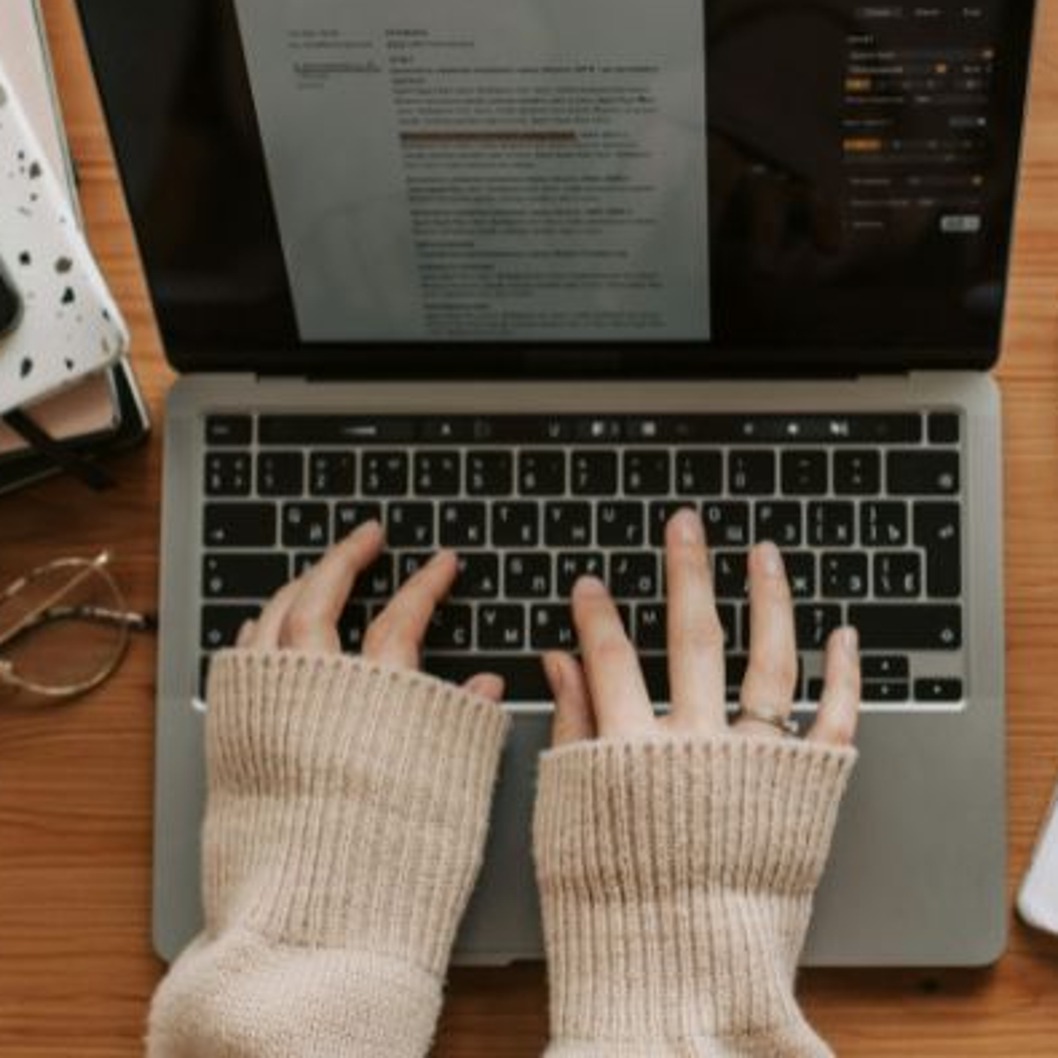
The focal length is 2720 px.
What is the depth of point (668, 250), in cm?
92.6
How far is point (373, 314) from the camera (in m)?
0.952
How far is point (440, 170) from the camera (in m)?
0.887
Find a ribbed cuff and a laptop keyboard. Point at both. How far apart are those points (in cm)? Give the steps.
Ribbed cuff: at (344, 802), depth ≈ 94.8 cm
Laptop keyboard: at (606, 526), depth ≈ 97.6 cm
Difference across the image ≈ 13.2 cm
Depth difference = 97.6 - 94.8 = 2.8 cm
Distance = sqrt(difference across the image^2 + depth difference^2) = sqrt(13.2^2 + 2.8^2) = 13.5 cm
